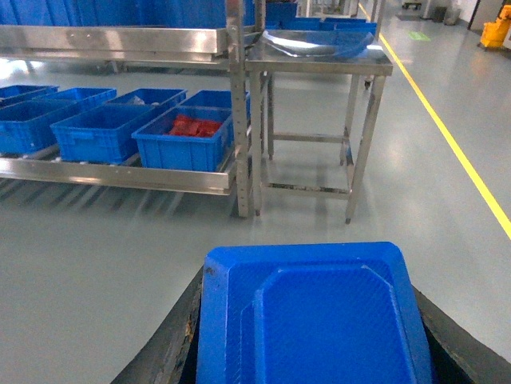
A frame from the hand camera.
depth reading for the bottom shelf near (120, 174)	1.41 meters.
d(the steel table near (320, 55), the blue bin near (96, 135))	1.00 meters.
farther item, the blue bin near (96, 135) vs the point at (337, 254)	The blue bin near (96, 135).
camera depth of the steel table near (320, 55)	1.27 meters.
